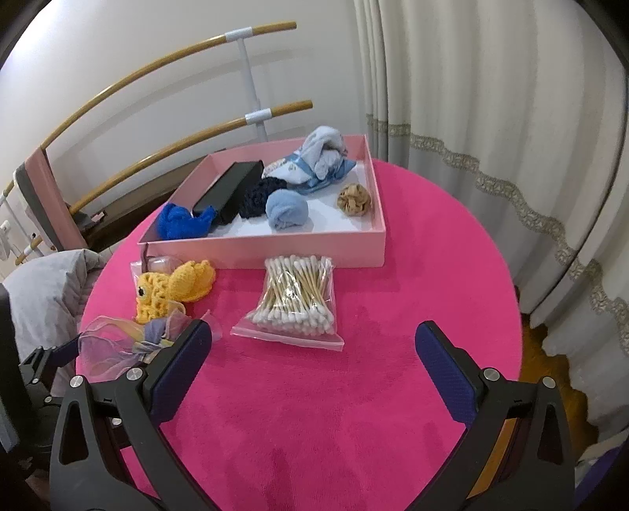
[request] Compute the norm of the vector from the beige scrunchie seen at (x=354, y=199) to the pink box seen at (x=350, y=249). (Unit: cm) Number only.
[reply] 7.8
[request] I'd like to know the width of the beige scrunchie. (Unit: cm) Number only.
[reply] 4.0
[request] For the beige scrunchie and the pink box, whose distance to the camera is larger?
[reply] beige scrunchie
